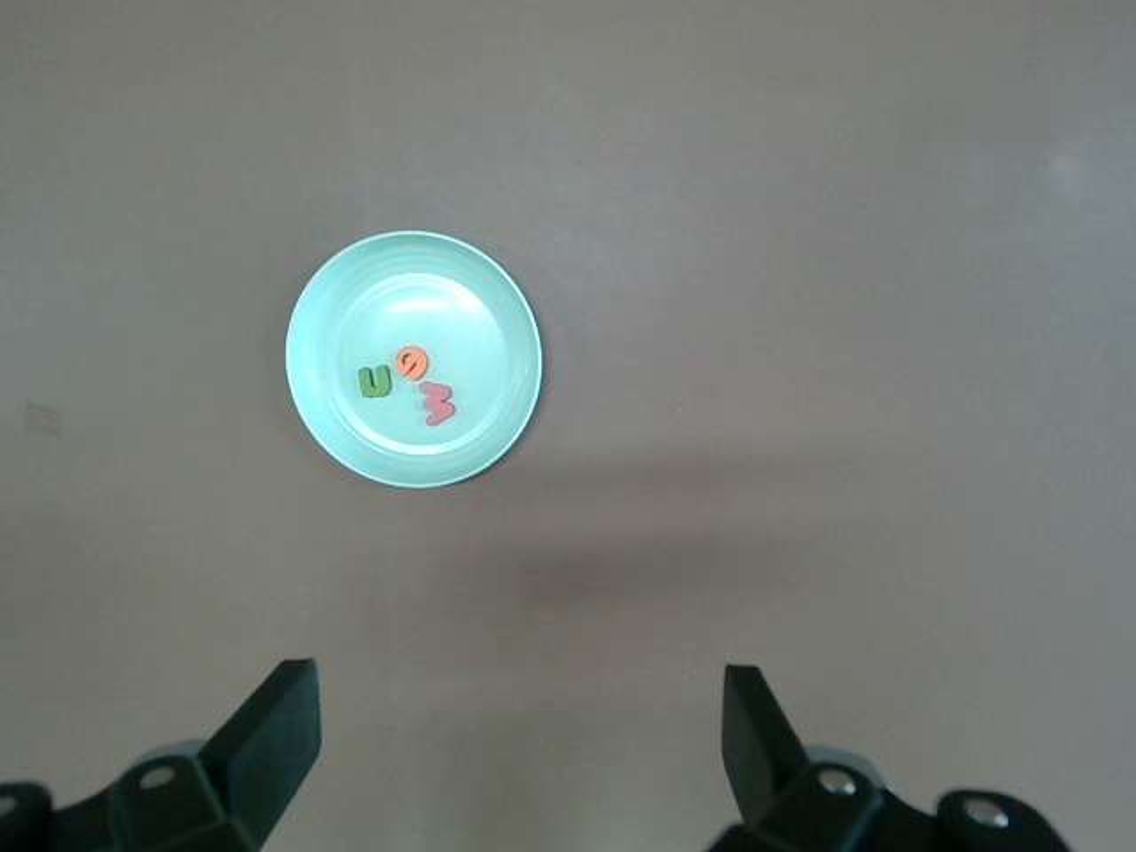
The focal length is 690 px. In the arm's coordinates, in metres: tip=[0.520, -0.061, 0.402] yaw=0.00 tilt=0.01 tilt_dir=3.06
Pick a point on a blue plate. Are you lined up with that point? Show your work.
Blue plate: pixel (409, 302)
Spot straight below the gripper: (559, 445)
Gap right in the picture: about -0.118 m
Gap up in the picture: about 0.117 m
Picture right, in the arm's axes = (cos(yaw), sin(yaw)) = (cos(0.00), sin(0.00)) = (1.000, 0.000)
Picture up, in the arm's axes = (-sin(yaw), cos(yaw)) = (0.000, 1.000)
Move = gap right * picture right + gap up * picture up = -0.118 * (1.000, 0.000) + 0.117 * (0.000, 1.000) = (-0.118, 0.117) m
Target = tip + move = (0.520, -0.061) + (-0.118, 0.117) = (0.402, 0.056) m
Length of the move = sqrt((-0.118)^2 + 0.117^2) = 0.166 m
Lined up (within 0.02 m)? 0.166 >= 0.02, so no
